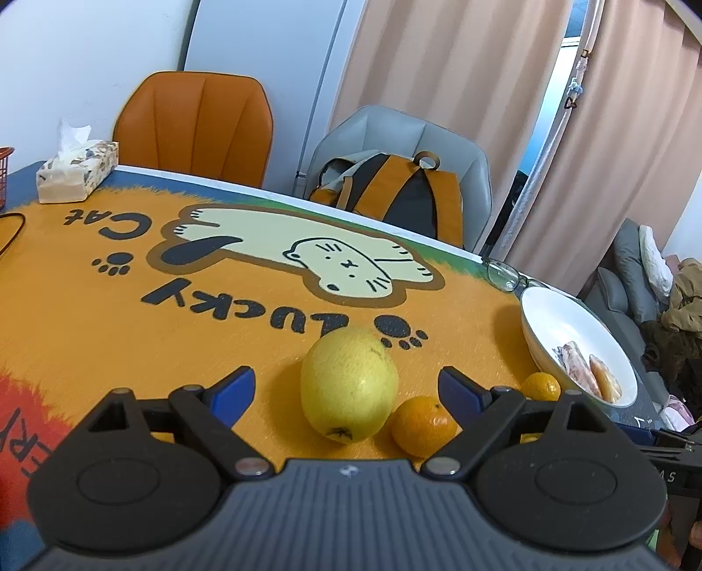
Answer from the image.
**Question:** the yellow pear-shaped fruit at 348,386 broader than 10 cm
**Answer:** No.

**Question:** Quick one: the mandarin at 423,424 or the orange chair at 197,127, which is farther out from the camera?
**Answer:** The orange chair.

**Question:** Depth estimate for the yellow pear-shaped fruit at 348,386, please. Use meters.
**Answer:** 0.170 m.

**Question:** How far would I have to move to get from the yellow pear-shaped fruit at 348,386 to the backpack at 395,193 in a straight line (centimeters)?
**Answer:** 60.7 cm.

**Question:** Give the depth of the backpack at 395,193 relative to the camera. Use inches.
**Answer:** 27.6 in.

